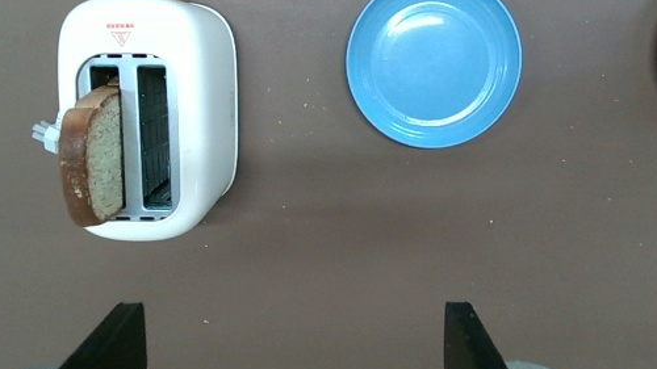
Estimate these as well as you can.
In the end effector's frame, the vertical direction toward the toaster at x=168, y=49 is up.
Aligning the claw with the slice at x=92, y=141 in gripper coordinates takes 17 centimetres left and 3 centimetres up.
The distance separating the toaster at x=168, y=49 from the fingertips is 33 centimetres.
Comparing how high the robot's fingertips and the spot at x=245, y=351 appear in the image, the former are higher.
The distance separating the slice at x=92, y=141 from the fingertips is 29 centimetres.
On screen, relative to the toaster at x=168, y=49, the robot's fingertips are lower.
